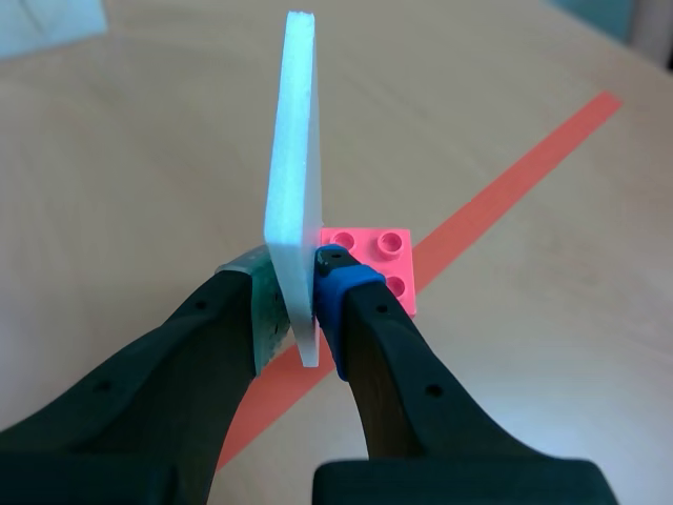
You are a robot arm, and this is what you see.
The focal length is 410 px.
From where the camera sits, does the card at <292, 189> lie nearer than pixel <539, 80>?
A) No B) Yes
B)
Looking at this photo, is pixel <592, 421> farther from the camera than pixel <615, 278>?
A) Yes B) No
B)
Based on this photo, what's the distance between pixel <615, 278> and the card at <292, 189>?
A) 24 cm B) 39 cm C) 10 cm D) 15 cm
A)
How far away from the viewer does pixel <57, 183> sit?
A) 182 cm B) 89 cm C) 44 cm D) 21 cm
D)
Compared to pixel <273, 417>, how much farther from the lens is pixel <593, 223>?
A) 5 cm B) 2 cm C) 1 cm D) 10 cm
D)
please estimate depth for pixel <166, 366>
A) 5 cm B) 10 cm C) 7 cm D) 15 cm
C)
